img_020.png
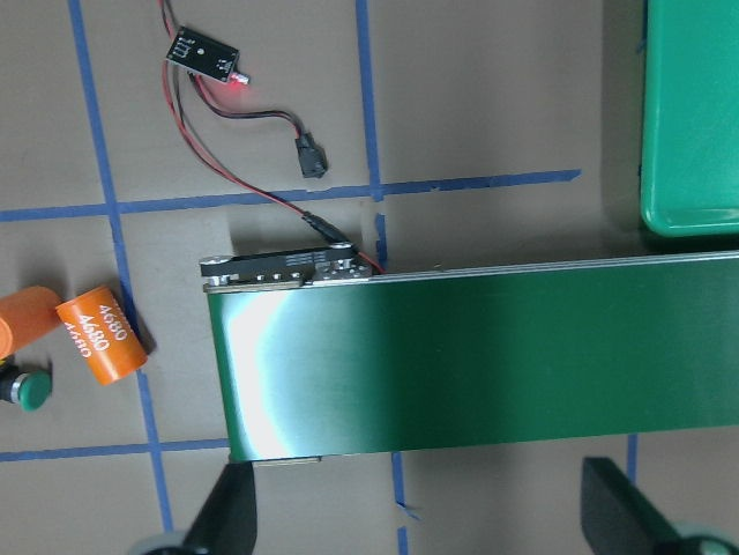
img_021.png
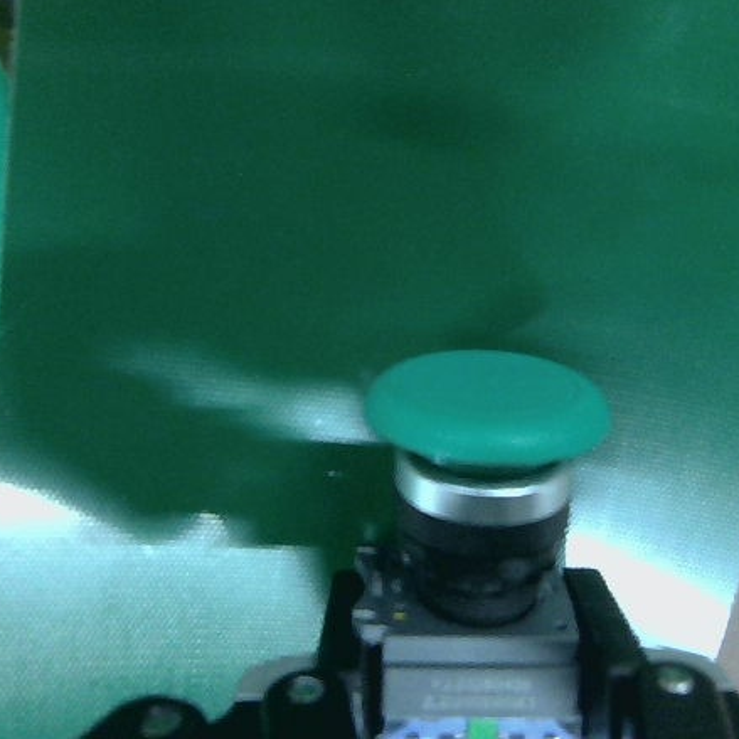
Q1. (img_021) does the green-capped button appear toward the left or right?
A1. Right

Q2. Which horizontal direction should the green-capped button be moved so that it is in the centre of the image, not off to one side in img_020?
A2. Right

